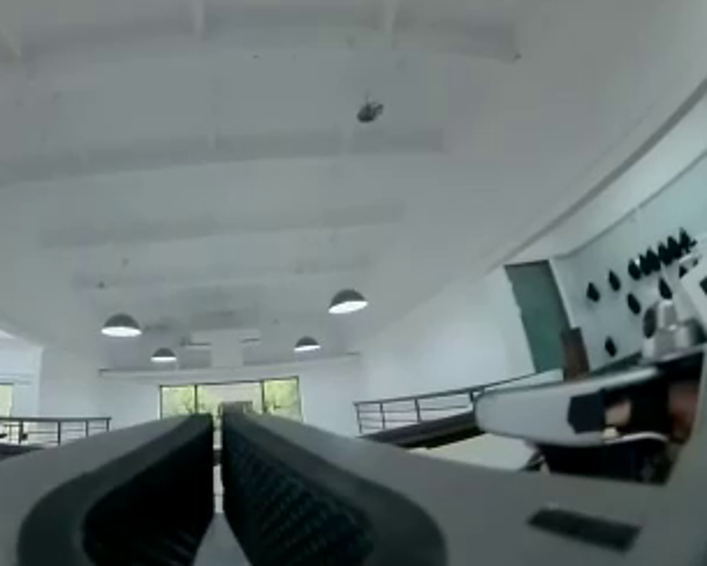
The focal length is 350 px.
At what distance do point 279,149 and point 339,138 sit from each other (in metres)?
0.673

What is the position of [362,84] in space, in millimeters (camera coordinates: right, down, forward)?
(189, -1821, 3084)

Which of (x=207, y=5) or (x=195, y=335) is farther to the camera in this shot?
(x=195, y=335)

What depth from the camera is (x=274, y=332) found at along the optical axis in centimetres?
778.6

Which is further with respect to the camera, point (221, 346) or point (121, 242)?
point (221, 346)

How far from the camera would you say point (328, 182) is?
4330 mm

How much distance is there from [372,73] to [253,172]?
5.541ft

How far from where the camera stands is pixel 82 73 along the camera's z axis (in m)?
1.824

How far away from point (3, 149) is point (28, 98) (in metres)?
0.852

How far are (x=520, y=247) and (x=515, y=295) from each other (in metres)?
0.873

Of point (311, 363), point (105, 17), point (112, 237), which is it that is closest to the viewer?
point (105, 17)

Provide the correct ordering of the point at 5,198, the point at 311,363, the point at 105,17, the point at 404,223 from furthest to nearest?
1. the point at 311,363
2. the point at 404,223
3. the point at 5,198
4. the point at 105,17

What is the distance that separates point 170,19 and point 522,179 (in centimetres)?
370.9

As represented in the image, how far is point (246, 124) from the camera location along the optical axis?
3.128 m

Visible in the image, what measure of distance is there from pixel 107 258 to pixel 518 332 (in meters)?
5.698

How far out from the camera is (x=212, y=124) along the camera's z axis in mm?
2916

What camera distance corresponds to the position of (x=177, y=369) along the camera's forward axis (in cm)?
690.4

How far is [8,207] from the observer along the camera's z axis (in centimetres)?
278.0

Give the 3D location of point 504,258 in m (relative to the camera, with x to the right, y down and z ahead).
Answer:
(1.774, -0.253, 4.332)

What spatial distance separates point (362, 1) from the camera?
2.252 m

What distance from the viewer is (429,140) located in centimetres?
417.0

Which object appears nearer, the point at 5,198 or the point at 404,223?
the point at 5,198

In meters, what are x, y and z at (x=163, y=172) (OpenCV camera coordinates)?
(-1.996, -1.202, 3.266)
